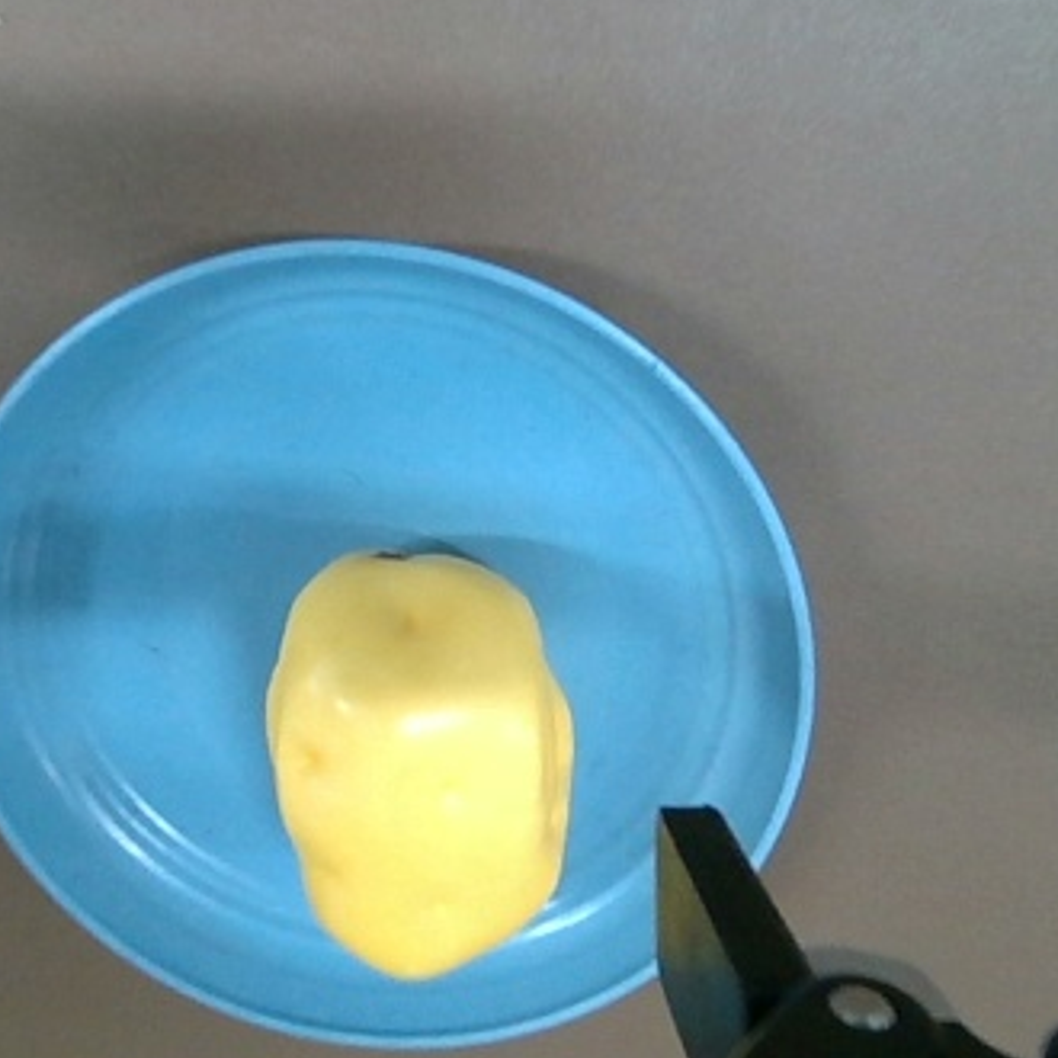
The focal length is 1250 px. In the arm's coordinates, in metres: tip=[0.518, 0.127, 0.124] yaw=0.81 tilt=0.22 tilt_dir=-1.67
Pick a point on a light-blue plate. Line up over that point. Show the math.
Light-blue plate: pixel (293, 405)
Going straight down, the gripper lands at: (417, 521)
Offset right in the picture: about -0.028 m
Offset up in the picture: about 0.027 m
Picture right, in the arm's axes = (cos(yaw), sin(yaw)) = (cos(0.81), sin(0.81)) = (0.689, 0.724)
Picture up, in the arm's axes = (-sin(yaw), cos(yaw)) = (-0.724, 0.689)
Move = offset right * picture right + offset up * picture up = -0.028 * (0.689, 0.724) + 0.027 * (-0.724, 0.689) = (-0.039, -0.002) m
New position = tip + move = (0.518, 0.127) + (-0.039, -0.002) = (0.479, 0.125) m
Length of the move = sqrt((-0.039)^2 + (-0.002)^2) = 0.039 m
Lined up to begin with (within 0.02 m)? 0.039 >= 0.02, so no
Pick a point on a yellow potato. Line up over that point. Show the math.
Yellow potato: pixel (421, 735)
Going straight down, the gripper lands at: (417, 521)
Offset right in the picture: about 0.006 m
Offset up in the picture: about -0.027 m
Picture right, in the arm's axes = (cos(yaw), sin(yaw)) = (cos(0.81), sin(0.81)) = (0.689, 0.724)
Picture up, in the arm's axes = (-sin(yaw), cos(yaw)) = (-0.724, 0.689)
Move = offset right * picture right + offset up * picture up = 0.006 * (0.689, 0.724) + (-0.027) * (-0.724, 0.689) = (0.024, -0.014) m
New position = tip + move = (0.518, 0.127) + (0.024, -0.014) = (0.542, 0.113) m
Length of the move = sqrt(0.024^2 + (-0.014)^2) = 0.028 m
Lined up to begin with (within 0.02 m)? 0.028 >= 0.02, so no
